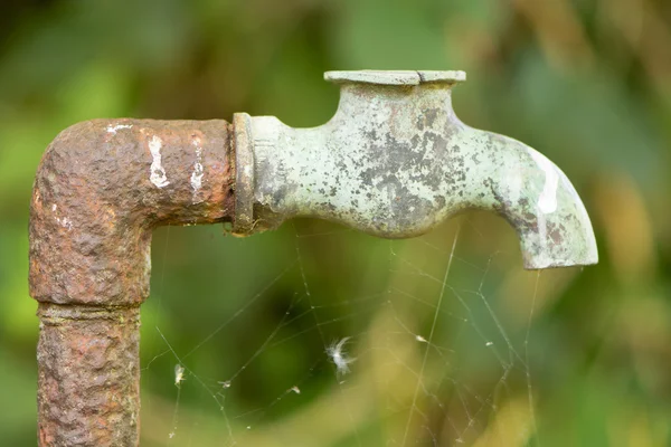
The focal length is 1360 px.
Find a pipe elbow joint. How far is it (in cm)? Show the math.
Pixel: (121, 202)
Opposite edges: (29, 281), (224, 122)
Apparent size = sqrt((224 - 29)^2 + (281 - 122)^2) = 252 px
True size: about 6.4 cm
Distance from the camera = focal length * true size / apparent size = 1360 * 6.4 / 252 = 34.5 cm
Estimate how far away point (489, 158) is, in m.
0.361
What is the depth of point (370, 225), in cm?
35.7
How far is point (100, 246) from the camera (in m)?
0.346
